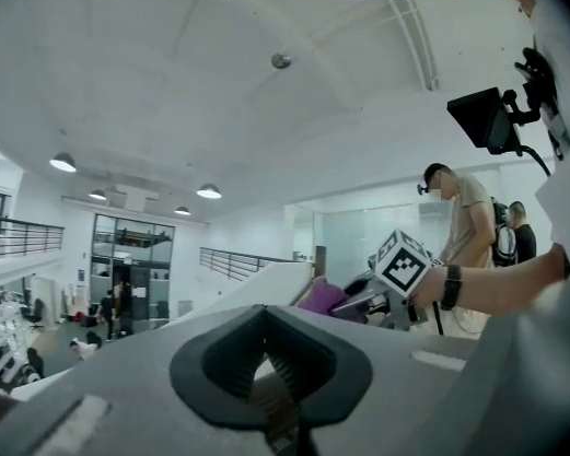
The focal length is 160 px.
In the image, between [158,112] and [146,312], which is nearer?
[158,112]

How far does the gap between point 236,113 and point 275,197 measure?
6.004 feet

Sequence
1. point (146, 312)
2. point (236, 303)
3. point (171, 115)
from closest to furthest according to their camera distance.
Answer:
point (236, 303) → point (171, 115) → point (146, 312)

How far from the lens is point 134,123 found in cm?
221.5

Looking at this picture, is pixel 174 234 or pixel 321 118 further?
pixel 174 234

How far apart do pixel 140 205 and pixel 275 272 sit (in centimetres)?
489.5

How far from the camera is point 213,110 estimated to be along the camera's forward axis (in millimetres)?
2452

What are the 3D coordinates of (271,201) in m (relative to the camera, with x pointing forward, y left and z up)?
(3.525, 0.277, 0.570)

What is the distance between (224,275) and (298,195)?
11.815 feet

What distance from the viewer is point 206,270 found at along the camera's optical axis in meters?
6.014

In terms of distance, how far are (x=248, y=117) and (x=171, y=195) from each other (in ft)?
15.145

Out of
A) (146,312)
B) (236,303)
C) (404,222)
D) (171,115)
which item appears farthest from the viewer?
(146,312)

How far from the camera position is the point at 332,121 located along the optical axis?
261.4cm

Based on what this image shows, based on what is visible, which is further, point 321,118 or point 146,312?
point 146,312

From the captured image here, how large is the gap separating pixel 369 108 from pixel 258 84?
1.755 meters

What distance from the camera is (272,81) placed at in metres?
1.995

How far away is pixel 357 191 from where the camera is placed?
7.879ft

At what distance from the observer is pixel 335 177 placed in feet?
8.318

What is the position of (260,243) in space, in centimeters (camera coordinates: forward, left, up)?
(415.5, 60.7, -39.3)

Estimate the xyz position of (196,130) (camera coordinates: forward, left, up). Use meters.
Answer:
(2.845, 1.809, 2.071)

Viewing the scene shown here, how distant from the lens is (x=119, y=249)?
460.1 cm

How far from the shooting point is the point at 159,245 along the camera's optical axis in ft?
18.898

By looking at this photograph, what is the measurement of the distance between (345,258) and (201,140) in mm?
4532
